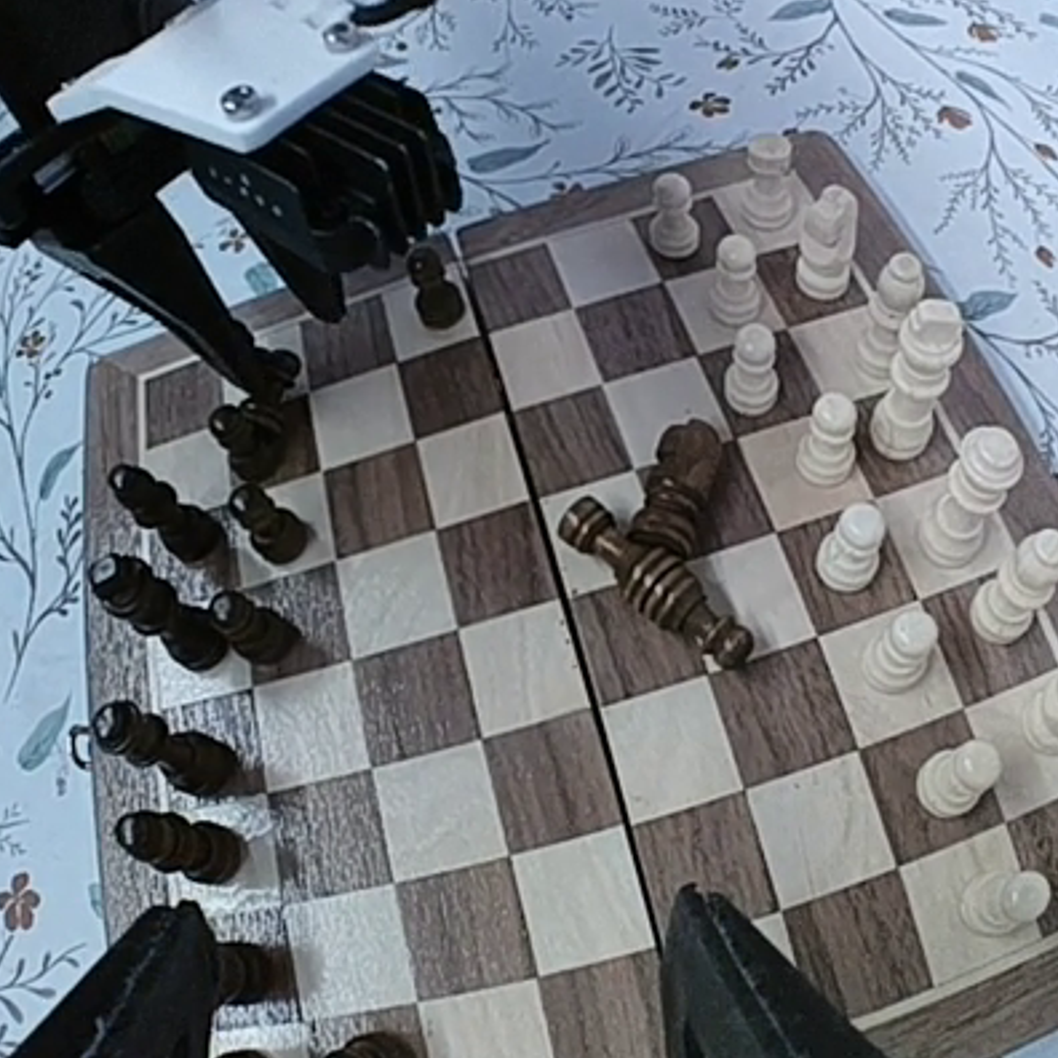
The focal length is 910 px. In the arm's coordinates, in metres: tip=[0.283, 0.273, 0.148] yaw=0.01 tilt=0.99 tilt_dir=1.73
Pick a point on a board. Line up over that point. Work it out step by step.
Board: pixel (484, 786)
Where the gripper would land: (550, 952)
Offset right in the picture ~ -0.015 m
Offset up in the picture ~ 0.042 m
Picture right, in the arm's axes = (cos(yaw), sin(yaw)) = (cos(0.01), sin(0.01)) = (1.000, 0.010)
Picture up, in the arm's axes = (-sin(yaw), cos(yaw)) = (-0.010, 1.000)
Move = offset right * picture right + offset up * picture up = -0.015 * (1.000, 0.010) + 0.042 * (-0.010, 1.000) = (-0.015, 0.042) m
Goal = tip + move = (0.283, 0.273) + (-0.015, 0.042) = (0.268, 0.315) m
Distance to move = sqrt((-0.015)**2 + 0.042**2) = 0.045 m
Lined up already (within 0.02 m)? 0.045 >= 0.02, so no
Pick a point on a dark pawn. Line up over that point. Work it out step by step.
Dark pawn: pixel (188, 533)
Where the gripper would land: (550, 952)
Offset right in the picture ~ -0.097 m
Offset up in the picture ~ 0.120 m
Picture right, in the arm's axes = (cos(yaw), sin(yaw)) = (cos(0.01), sin(0.01)) = (1.000, 0.010)
Picture up, in the arm's axes = (-sin(yaw), cos(yaw)) = (-0.010, 1.000)
Move = offset right * picture right + offset up * picture up = -0.097 * (1.000, 0.010) + 0.120 * (-0.010, 1.000) = (-0.098, 0.119) m
Goal = tip + move = (0.283, 0.273) + (-0.098, 0.119) = (0.185, 0.392) m
Distance to move = sqrt((-0.098)**2 + 0.119**2) = 0.154 m
Lined up already (within 0.02 m)? 0.154 >= 0.02, so no
